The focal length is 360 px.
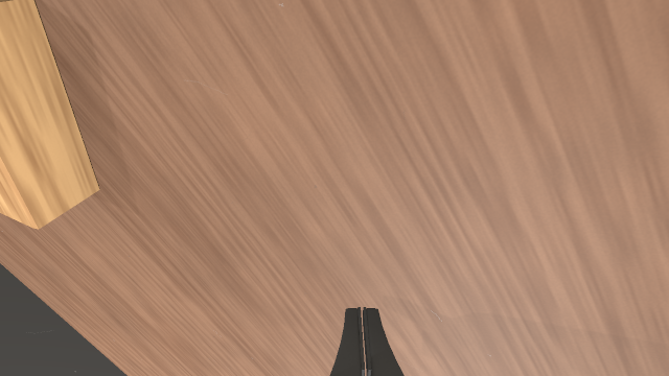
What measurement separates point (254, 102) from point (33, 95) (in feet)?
0.321

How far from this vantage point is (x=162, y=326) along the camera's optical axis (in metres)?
0.275

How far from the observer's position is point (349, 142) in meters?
0.124

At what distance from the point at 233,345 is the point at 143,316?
0.275 ft

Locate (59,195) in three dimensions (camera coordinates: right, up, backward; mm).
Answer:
(-133, -4, -175)

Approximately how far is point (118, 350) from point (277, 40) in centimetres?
36.4

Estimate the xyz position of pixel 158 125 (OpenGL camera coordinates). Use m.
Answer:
(-0.074, 0.026, -0.154)

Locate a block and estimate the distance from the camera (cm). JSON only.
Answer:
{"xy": [37, 124], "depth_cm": 15.5}

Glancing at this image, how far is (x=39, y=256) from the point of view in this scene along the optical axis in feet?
0.946

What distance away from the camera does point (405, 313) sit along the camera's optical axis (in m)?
0.163

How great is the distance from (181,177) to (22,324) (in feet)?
1.839

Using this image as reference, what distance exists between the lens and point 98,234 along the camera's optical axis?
22.9 centimetres

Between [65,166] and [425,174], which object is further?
[65,166]

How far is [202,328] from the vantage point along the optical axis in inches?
9.88

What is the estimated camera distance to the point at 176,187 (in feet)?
0.568

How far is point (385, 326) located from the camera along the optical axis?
6.83 inches

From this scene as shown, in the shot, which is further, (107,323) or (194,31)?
(107,323)

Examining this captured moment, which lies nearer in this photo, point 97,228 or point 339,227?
point 339,227
